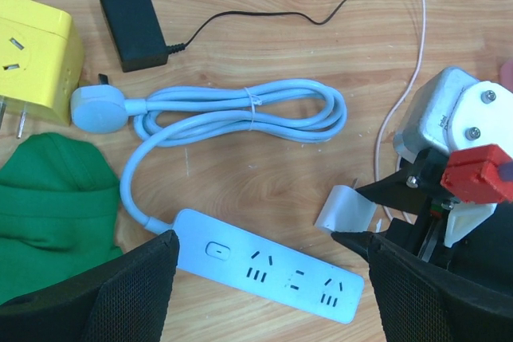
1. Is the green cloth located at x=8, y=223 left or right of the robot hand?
left
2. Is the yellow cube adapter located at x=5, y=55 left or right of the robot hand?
left
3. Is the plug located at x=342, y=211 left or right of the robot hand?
right
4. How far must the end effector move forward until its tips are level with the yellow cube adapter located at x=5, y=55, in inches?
3.8 inches
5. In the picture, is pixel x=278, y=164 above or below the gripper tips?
above
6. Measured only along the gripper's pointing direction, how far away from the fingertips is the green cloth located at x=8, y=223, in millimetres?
34 millimetres
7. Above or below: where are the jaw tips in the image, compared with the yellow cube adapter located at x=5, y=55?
below
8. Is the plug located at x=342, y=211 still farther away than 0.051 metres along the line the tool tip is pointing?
yes
